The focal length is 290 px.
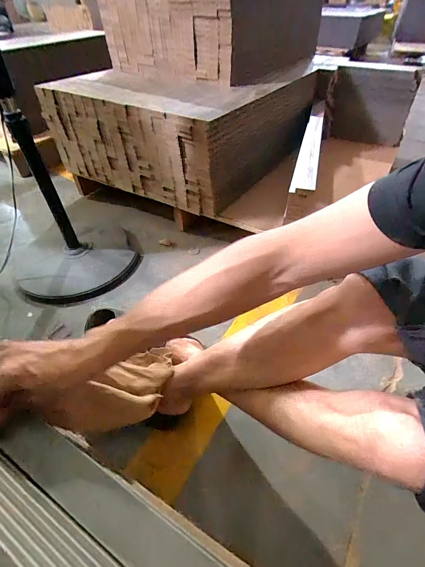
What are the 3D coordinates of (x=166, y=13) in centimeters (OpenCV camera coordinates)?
(-10.8, -63.2, 68.1)

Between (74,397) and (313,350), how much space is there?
0.322 meters

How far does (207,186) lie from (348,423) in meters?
0.679

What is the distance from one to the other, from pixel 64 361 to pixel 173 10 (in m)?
0.765

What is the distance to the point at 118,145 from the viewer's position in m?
0.868

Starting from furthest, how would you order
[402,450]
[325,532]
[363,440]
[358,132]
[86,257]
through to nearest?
[358,132] > [86,257] > [325,532] > [363,440] > [402,450]

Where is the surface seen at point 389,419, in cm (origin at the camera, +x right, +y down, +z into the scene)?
(17.7, 13.6, 29.0)

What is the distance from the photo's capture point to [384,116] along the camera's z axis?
1259 millimetres

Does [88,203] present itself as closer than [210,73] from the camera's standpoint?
No

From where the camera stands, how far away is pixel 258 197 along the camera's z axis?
1244mm

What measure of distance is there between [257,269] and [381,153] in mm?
1225

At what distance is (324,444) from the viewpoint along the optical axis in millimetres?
354

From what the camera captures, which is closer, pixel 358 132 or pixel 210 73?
pixel 210 73

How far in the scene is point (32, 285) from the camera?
0.806m

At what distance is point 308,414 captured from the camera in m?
0.370

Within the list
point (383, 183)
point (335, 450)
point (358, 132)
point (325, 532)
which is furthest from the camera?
point (358, 132)

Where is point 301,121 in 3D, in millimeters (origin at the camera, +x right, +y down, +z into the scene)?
(359, -653, 1172)

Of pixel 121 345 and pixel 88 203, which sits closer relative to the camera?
pixel 121 345

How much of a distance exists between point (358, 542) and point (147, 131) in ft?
3.131

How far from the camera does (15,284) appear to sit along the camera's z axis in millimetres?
814

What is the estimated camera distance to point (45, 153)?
3.825 ft

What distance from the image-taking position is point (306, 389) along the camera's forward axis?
406 millimetres

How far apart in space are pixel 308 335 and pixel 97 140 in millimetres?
863
